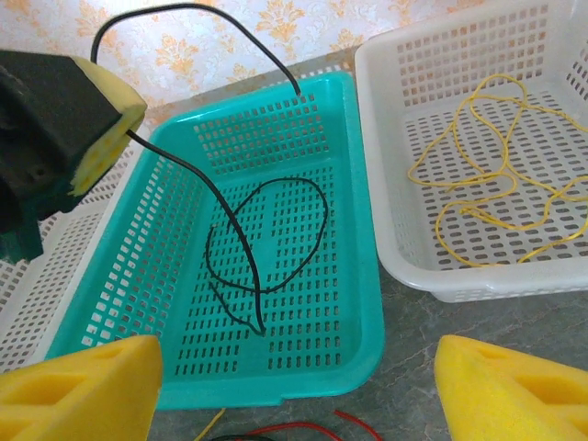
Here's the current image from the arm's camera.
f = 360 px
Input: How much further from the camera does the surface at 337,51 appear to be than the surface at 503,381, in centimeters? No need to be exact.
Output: 39 cm
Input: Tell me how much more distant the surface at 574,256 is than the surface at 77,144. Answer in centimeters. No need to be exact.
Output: 15 cm
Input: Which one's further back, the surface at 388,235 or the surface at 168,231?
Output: The surface at 168,231
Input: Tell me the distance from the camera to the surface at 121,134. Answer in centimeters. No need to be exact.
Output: 18 cm
